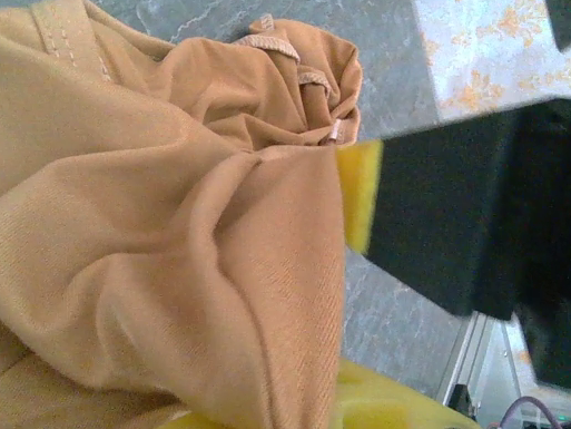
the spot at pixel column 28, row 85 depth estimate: 0.11 meters
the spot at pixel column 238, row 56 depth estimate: 0.20 meters
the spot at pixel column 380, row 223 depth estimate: 0.13 meters
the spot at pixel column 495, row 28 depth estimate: 0.49 meters
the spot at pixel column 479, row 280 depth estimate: 0.11 meters
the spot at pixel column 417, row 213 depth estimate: 0.12 meters
